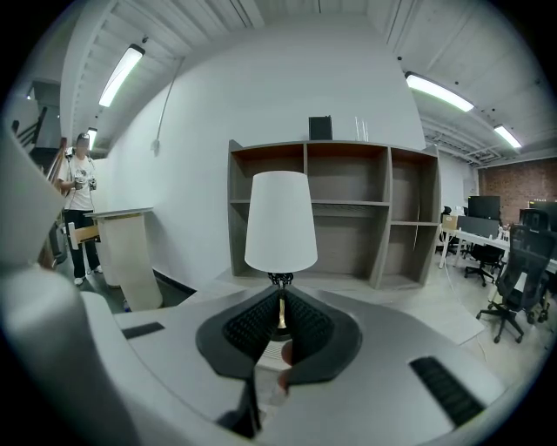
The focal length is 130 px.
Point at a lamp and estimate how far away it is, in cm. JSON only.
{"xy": [281, 221], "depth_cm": 21.4}
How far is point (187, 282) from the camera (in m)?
0.880
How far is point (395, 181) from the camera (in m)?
0.475
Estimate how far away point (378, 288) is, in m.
0.427
